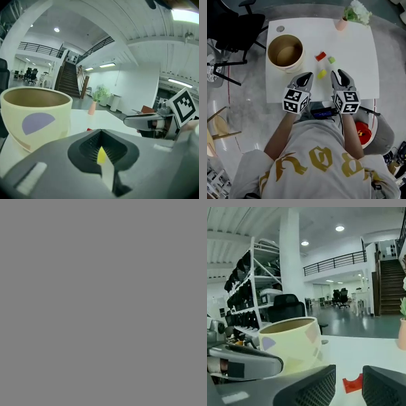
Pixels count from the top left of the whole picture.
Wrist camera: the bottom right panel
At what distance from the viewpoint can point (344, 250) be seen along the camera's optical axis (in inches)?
222.56

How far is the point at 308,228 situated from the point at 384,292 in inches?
194.30

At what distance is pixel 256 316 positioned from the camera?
1.472 meters

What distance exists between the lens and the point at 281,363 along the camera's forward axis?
0.149 meters

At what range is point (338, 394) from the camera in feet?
0.655

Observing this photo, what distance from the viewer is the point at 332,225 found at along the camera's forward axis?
462.9 centimetres

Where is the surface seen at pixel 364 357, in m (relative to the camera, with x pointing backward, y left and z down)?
(-0.309, -0.201, 0.193)

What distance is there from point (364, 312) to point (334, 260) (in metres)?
4.281

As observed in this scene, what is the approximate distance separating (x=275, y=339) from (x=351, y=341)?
1.275 feet

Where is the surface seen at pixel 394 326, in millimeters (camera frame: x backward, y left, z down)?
(-1423, -1636, 381)

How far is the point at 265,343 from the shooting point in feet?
0.803

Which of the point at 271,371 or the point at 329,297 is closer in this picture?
the point at 271,371

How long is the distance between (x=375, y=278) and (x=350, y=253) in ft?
13.467

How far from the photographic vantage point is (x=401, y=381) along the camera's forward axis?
0.040 meters

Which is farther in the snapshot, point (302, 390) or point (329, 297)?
point (329, 297)

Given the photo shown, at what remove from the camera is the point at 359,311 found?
308.4 centimetres

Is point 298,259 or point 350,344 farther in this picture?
point 298,259
